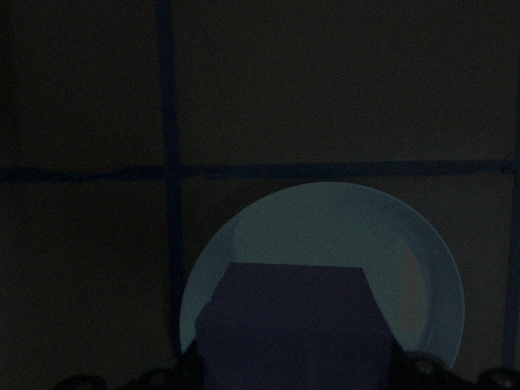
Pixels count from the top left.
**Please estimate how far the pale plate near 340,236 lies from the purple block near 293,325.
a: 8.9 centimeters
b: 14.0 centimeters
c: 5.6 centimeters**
b

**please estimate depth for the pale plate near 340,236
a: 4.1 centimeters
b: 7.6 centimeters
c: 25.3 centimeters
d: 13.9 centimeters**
c

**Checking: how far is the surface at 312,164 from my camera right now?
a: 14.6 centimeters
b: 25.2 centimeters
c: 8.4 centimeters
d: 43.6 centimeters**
b

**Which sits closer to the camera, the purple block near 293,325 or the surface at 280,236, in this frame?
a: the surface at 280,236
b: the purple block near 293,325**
b

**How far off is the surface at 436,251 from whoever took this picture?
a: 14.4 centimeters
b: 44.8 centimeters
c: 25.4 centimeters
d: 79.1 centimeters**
c

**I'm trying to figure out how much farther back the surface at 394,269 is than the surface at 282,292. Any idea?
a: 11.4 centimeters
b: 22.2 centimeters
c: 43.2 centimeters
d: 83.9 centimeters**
a

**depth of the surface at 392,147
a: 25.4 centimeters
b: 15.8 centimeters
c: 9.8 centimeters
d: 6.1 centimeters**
a

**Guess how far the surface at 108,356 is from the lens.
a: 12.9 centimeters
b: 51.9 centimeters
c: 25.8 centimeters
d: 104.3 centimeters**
c

